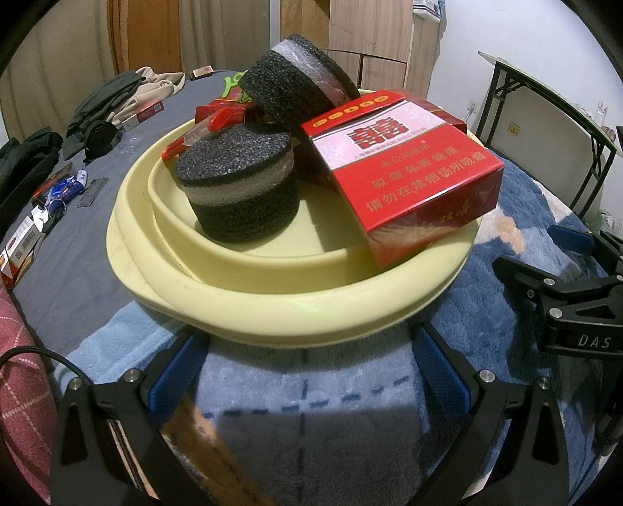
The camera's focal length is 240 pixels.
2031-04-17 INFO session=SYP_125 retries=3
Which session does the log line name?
The log line names session SYP_125.
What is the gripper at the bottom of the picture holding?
Nothing
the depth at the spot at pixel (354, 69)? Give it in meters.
1.315 m
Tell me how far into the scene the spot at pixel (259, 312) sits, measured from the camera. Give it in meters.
0.068 m
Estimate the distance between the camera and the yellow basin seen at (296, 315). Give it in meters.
0.067 m
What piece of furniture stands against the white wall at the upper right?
A table with black legs
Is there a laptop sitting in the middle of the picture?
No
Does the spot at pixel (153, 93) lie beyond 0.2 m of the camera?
yep
